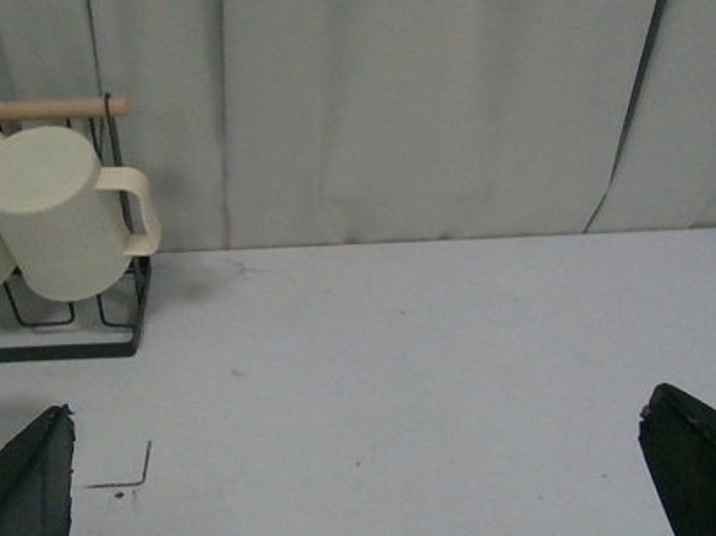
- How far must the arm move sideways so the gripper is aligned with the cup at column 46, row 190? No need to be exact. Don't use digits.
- left: fourteen centimetres
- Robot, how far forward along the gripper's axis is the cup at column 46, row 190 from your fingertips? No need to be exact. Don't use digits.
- thirty-one centimetres
